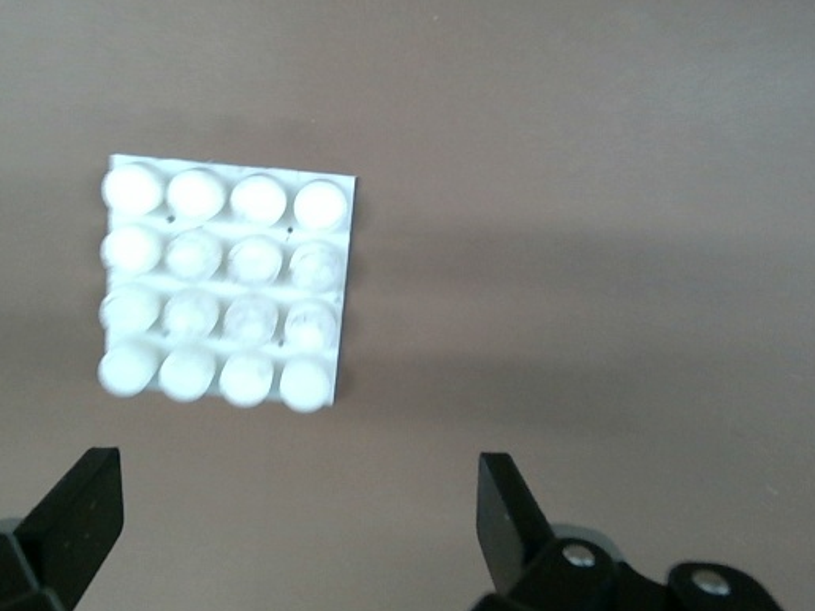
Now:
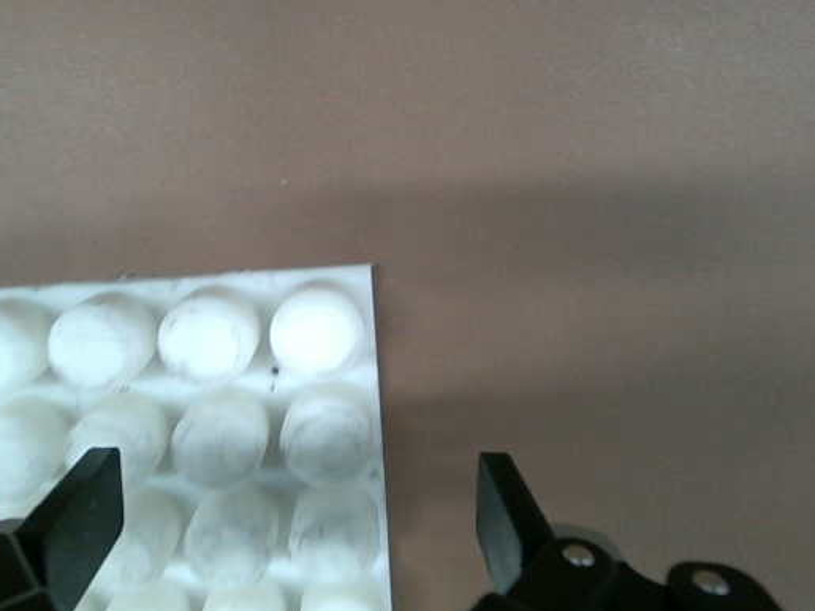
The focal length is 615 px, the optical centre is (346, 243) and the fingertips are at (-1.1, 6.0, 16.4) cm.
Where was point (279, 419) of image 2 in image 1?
[288, 258]
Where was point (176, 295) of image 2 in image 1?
[241, 175]
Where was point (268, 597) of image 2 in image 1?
[266, 358]
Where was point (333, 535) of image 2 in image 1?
[311, 322]
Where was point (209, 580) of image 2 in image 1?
[235, 342]
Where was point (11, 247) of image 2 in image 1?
[146, 132]
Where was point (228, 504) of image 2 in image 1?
[254, 297]
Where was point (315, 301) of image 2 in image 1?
[321, 187]
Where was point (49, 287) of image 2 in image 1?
[166, 159]
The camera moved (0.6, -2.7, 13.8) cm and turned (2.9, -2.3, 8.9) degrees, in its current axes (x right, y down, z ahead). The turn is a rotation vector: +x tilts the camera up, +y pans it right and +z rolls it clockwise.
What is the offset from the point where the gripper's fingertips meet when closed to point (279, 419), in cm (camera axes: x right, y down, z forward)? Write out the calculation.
Match in image 1: (288, 258)
Lens distortion: small
With the camera's turn undone = (288, 258) rotated by (-2.9, 2.3, -8.9) degrees = (318, 296)
Parallax in y = 296 - 419 = -123 px
Pixels from centre = 296 - 243 = 53 px
Depth = (focal length · move down - pixels from centre · move ahead) / parallax = (615 · (-2.7) - 53 · 13.8) / (-123) = (-1660.5 - 731.4) / (-123) = -2391.9 / (-123) = 19.4 cm
Right of the camera = (x - centre x) · depth / focal length = (279 - 346) · 19.4 / 615 = -2.1 cm
Down from the camera = (y - centre y) · depth / focal length = (419 - 243) · 19.4 / 615 = 5.6 cm
From the fingertips = (right, down, depth) - fingertips = (-2.1, 5.6, 19.4) - (-1.1, 6.0, 16.4) = (-1.0, -0.4, 3.0) cm
Would closing now pinch that exact spot? no
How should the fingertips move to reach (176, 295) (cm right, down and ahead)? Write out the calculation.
Match in image 1: (241, 175)
Lens distortion: small
With the camera's turn undone = (241, 175) rotated by (-2.9, 2.3, -8.9) degrees = (260, 222)
Parallax in x = 260 - 176 = 84 px
Pixels from centre = 260 - 346 = -86 px
Depth = (focal length · move right - pixels from centre · move ahead) / parallax = (615 · 0.6 - (-86) · 13.8) / 84 = (369 - (-1186.8)) / 84 = 1555.8 / 84 = 18.5 cm
Right of the camera = (x - centre x) · depth / focal length = (176 - 346) · 18.5 / 615 = -5.1 cm
Down from the camera = (y - centre y) · depth / focal length = (295 - 243) · 18.5 / 615 = 1.6 cm
From the fingertips = (right, down, depth) - fingertips = (-5.1, 1.6, 18.5) - (-1.1, 6.0, 16.4) = (-4.0, -4.4, 2.1) cm
Would closing now pinch that exact spot? no
